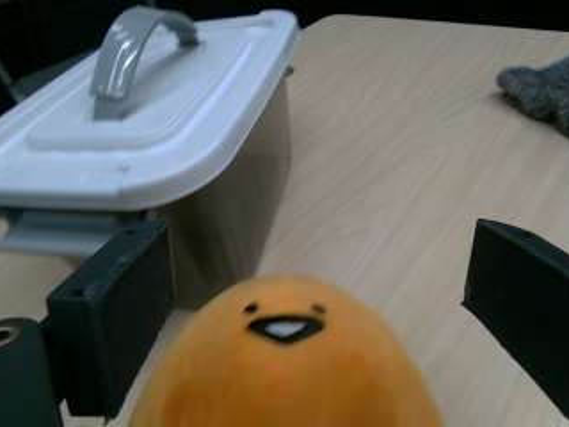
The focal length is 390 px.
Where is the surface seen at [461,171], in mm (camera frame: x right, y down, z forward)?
(158, -37, 342)

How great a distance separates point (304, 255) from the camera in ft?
0.984

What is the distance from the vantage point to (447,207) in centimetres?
31.3

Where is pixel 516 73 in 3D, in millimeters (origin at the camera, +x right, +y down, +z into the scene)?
(239, -144, 394)

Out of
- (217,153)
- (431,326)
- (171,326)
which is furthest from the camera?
(171,326)

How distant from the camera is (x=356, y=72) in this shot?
1.715 feet

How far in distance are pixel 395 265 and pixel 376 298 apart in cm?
3.2

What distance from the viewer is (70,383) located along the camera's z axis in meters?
0.066

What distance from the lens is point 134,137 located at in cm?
20.1

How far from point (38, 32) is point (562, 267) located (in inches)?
88.30

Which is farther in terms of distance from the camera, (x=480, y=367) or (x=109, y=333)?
(x=480, y=367)

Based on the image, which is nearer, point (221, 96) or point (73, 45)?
point (221, 96)

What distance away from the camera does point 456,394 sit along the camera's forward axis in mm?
210

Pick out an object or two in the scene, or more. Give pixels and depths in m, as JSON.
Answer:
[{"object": "plush toy", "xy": [283, 374], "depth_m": 0.121}]

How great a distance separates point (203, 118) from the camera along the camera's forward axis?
0.209 meters

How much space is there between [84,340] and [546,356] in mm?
85

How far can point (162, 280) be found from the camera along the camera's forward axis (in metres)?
0.090

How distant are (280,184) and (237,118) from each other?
0.490 feet
